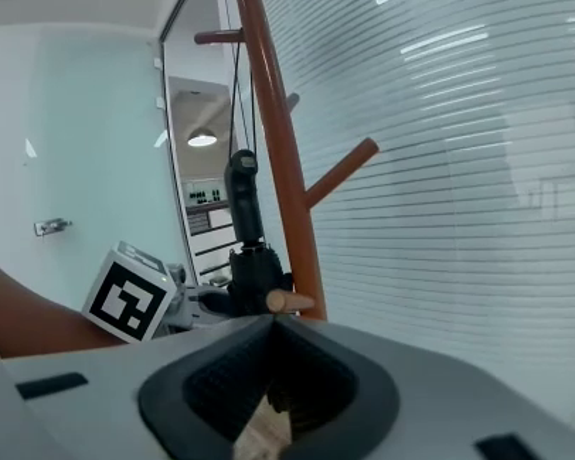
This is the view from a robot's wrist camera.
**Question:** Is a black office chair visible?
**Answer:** No

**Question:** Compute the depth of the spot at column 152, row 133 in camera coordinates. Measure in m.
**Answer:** 1.167 m

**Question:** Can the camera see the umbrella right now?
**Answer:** Yes

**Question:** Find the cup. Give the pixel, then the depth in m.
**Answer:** Not found

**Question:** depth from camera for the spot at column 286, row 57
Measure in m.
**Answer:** 0.480 m

